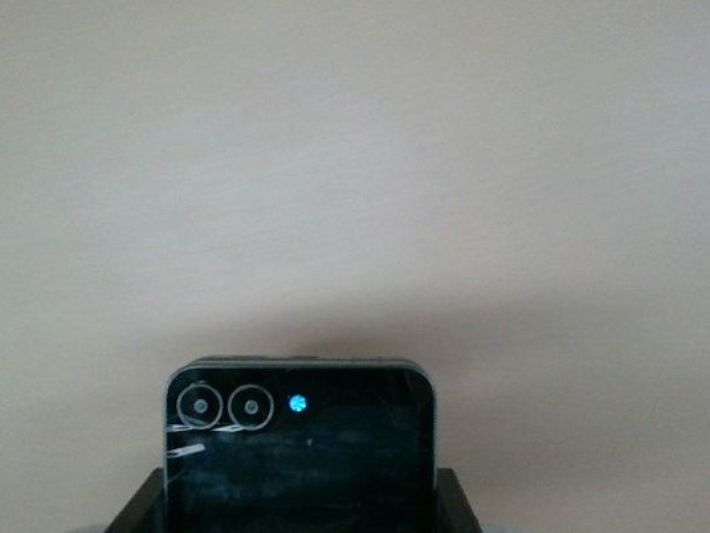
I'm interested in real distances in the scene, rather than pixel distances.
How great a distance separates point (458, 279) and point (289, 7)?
0.140m

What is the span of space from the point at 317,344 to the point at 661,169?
17.4 cm

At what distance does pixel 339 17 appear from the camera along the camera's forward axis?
227 millimetres

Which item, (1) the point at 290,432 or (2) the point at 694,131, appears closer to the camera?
(1) the point at 290,432

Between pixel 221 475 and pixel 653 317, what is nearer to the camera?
pixel 221 475

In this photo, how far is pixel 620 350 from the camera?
0.786 feet

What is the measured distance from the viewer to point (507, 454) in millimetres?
237

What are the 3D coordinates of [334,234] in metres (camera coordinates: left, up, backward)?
(0.009, 0.014, -0.229)

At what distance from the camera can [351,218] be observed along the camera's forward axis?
0.752 ft

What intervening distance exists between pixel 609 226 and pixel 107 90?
230 mm

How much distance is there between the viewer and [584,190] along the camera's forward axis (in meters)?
0.236

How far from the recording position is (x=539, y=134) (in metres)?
0.234

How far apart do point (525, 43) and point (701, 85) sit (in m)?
0.082

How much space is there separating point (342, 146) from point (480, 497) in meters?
0.174

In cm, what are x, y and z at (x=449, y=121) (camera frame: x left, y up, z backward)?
(-4.1, 6.4, -23.1)

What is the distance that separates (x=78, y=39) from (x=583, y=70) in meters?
0.220

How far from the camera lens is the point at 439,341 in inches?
9.19

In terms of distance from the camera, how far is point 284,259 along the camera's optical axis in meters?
0.228

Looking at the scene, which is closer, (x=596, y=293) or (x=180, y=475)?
(x=180, y=475)

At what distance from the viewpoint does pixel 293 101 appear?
22.6 centimetres

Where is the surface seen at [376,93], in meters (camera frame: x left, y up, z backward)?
(-0.009, 0.075, -0.229)
